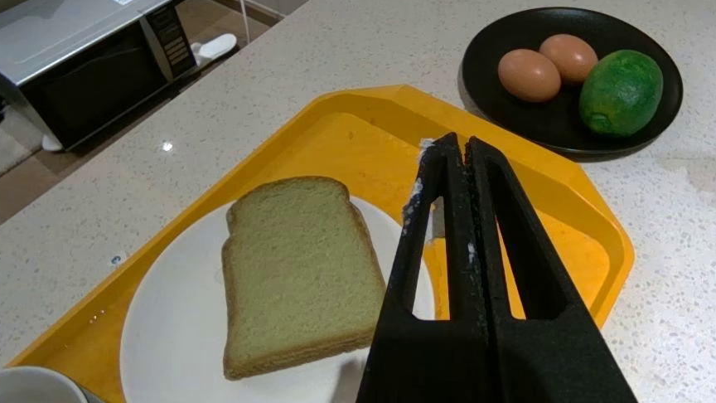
range to the point at (239, 131): 50.8 cm
sensor-to-point at (0, 0) distance: 169.1 cm
camera-to-point at (540, 148) distance: 42.6 cm
depth to the point at (562, 235): 40.7 cm
which nearer the point at (408, 9) vs the point at (444, 119): The point at (444, 119)
the point at (84, 209) depth estimate: 47.2 cm
real distance the point at (0, 0) to the point at (239, 131): 160.9 cm
